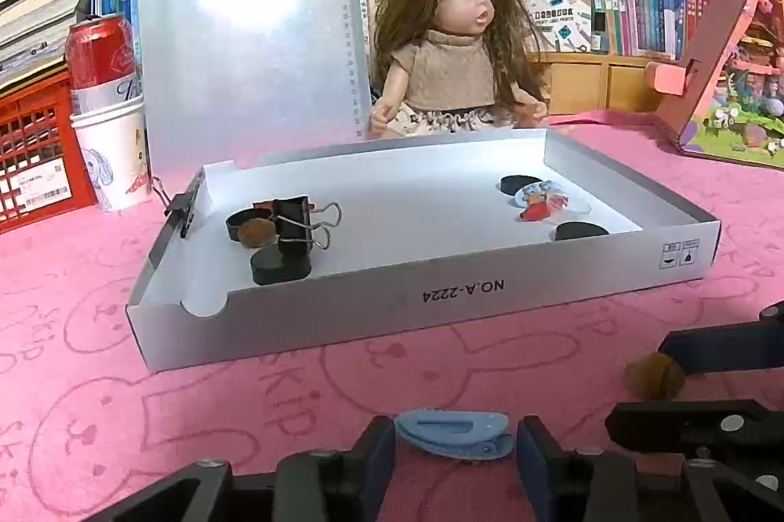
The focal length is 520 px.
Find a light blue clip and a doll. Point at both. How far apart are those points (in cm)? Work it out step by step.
Light blue clip: at (452, 434), depth ~ 16.5 cm
Doll: at (461, 73), depth ~ 48.4 cm
Offset in the image plane ~ 27.8 cm
Depth offset = 48.4 - 16.5 = 31.9 cm
Distance = sqrt(offset in the image plane**2 + depth offset**2) = sqrt(27.8**2 + 31.9**2) = 42.3 cm
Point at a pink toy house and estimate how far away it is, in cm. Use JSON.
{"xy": [750, 78], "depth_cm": 46.7}
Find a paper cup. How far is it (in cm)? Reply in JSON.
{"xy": [107, 106], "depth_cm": 34.6}
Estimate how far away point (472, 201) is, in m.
0.362
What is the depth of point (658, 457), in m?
0.163
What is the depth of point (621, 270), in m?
0.249
